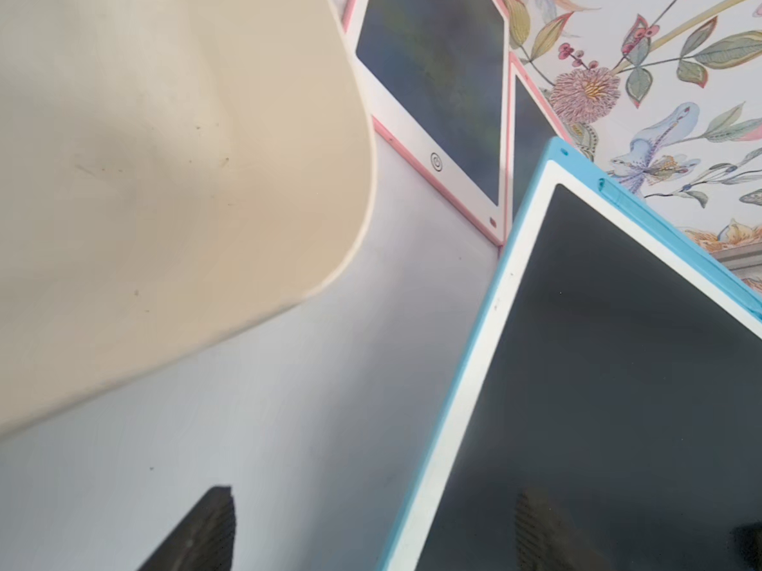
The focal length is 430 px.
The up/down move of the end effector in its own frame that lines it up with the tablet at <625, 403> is 0.046m down.
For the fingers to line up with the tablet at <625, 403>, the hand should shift 0.108m to the right.
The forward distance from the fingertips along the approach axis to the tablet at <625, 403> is 0.081m.
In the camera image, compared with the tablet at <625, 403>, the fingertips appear lower.
